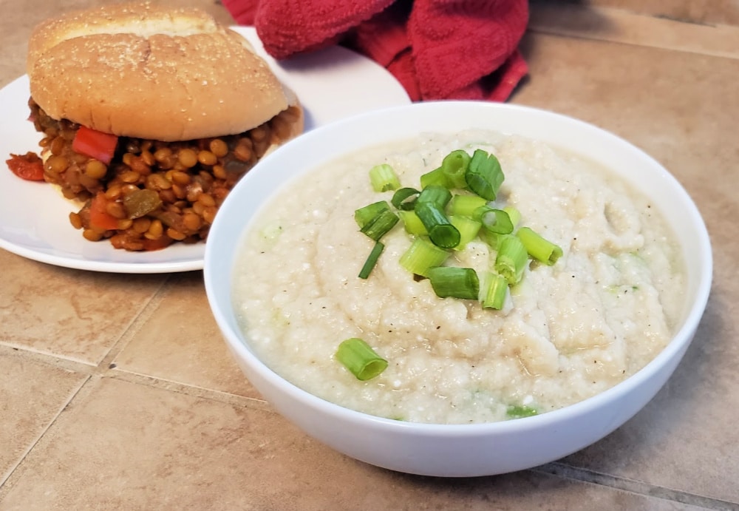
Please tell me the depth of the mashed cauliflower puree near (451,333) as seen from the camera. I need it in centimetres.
31.2cm
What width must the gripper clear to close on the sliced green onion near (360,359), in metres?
0.010m
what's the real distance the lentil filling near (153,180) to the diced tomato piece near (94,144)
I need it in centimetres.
2.9cm
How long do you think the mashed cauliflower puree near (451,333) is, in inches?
5.5in
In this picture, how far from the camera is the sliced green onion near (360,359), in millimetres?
305mm
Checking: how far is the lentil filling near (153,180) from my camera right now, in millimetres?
437mm
